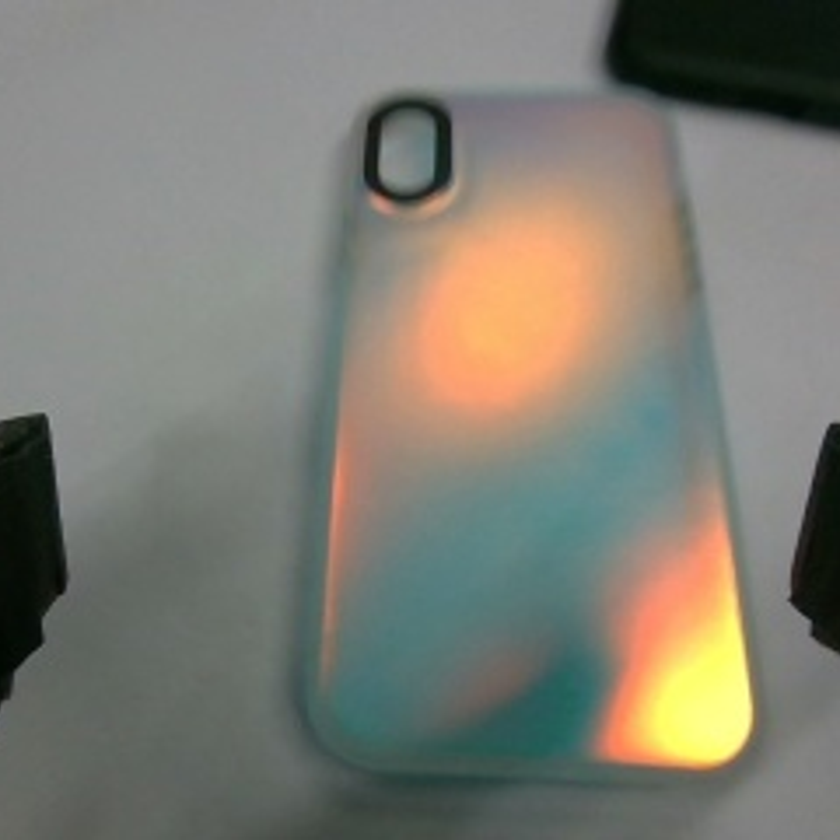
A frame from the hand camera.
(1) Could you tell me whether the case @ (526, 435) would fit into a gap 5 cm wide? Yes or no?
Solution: No
